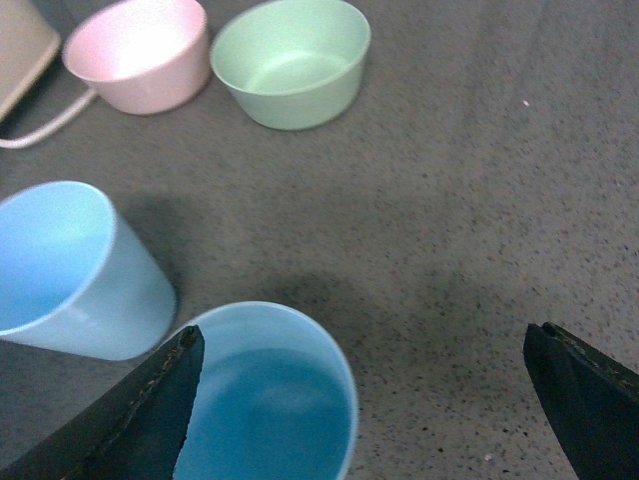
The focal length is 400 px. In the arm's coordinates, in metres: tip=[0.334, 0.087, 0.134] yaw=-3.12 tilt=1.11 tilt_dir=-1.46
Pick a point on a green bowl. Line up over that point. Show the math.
Green bowl: pixel (290, 57)
Going straight down, the gripper lands at: (371, 418)
Gap right in the image ≈ -0.055 m
Gap up in the image ≈ 0.296 m
Image right, in the arm's axes = (cos(yaw), sin(yaw)) = (cos(-3.12), sin(-3.12)) = (-1.000, -0.022)
Image up, in the arm's axes = (-sin(yaw), cos(yaw)) = (0.022, -1.000)
Move = gap right × image right + gap up × image up = -0.055 × (-1.000, -0.022) + 0.296 × (0.022, -1.000) = (0.062, -0.295) m
Goal = tip + move = (0.334, 0.087) + (0.062, -0.295) = (0.396, -0.208) m
Length of the move = √(0.062² + (-0.295)²) = 0.301 m
Lined up before moving (within 0.02 m)? 0.301 ≥ 0.02, so no
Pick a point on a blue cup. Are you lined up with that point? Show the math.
Blue cup: pixel (274, 415)
Going straight down, the gripper lands at: (371, 418)
Gap right in the image ≈ -0.050 m
Gap up in the image ≈ 0.002 m
Image right, in the arm's axes = (cos(yaw), sin(yaw)) = (cos(-3.12), sin(-3.12)) = (-1.000, -0.022)
Image up, in the arm's axes = (-sin(yaw), cos(yaw)) = (0.022, -1.000)
Move = gap right × image right + gap up × image up = -0.050 × (-1.000, -0.022) + 0.002 × (0.022, -1.000) = (0.050, -0.001) m
Goal = tip + move = (0.334, 0.087) + (0.050, -0.001) = (0.384, 0.086) m
Length of the move = √(0.050² + (-0.001)²) = 0.050 m
Lined up (within 0.02 m)? 0.050 ≥ 0.02, so no
